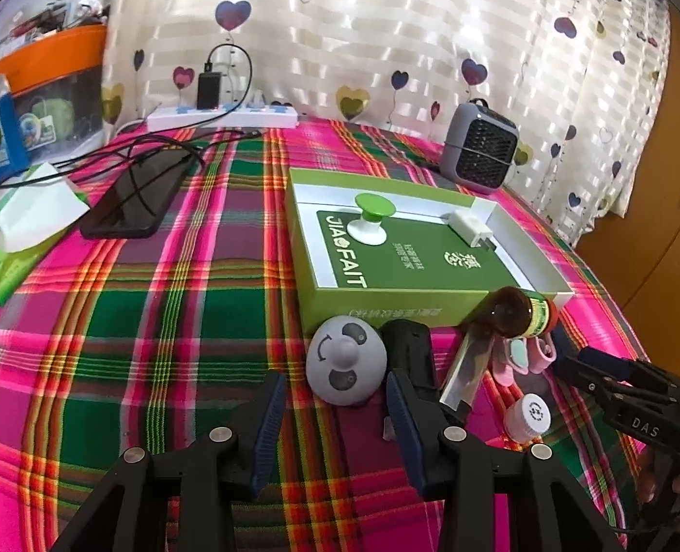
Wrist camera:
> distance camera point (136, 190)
Roughly 22.1 cm.
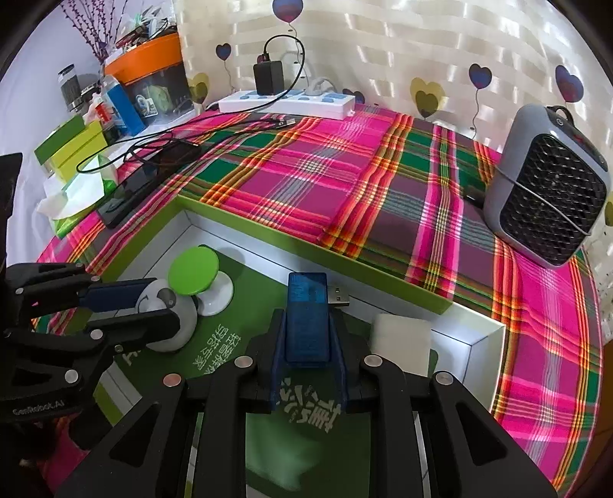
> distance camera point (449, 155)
Roughly 25.3 cm.
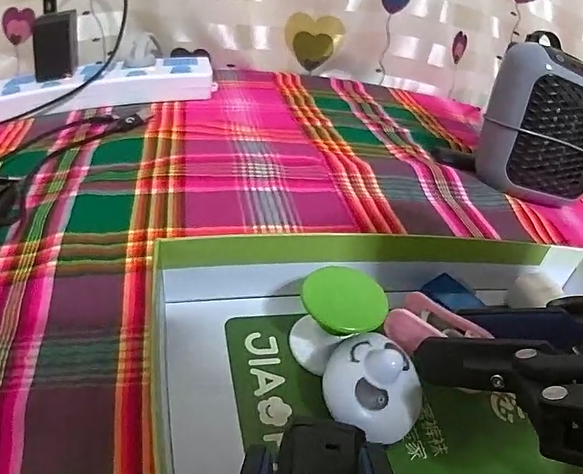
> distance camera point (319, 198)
Roughly 27.1 cm.
